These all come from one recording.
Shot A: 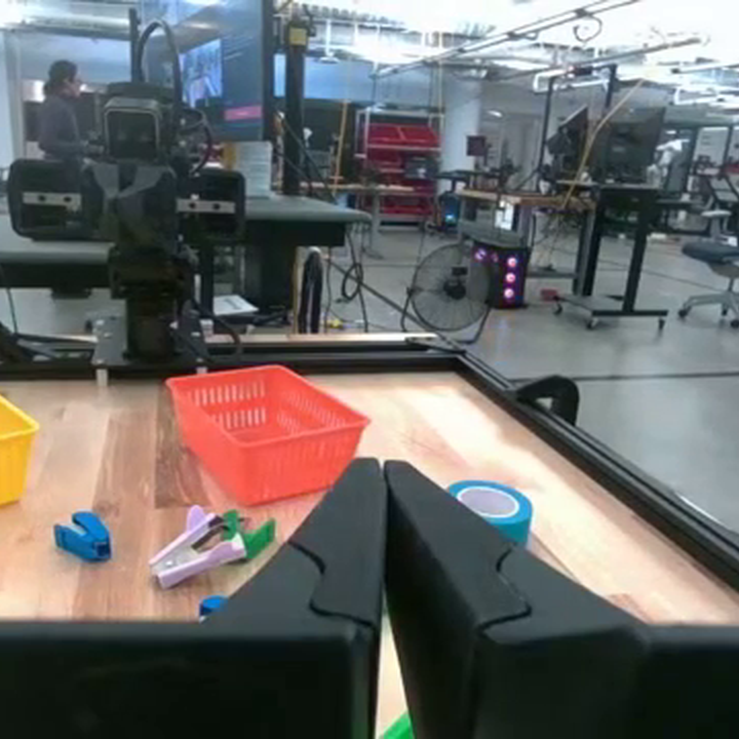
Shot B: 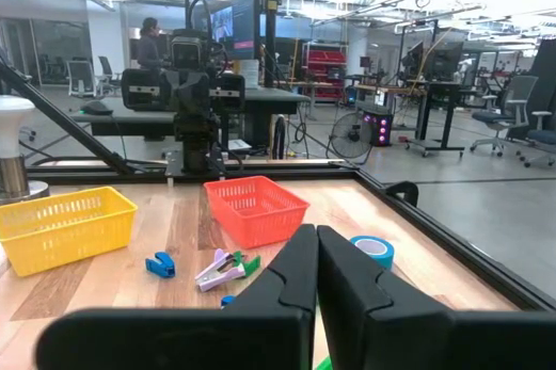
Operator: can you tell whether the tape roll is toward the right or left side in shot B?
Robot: right
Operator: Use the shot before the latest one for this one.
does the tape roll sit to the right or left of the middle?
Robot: right
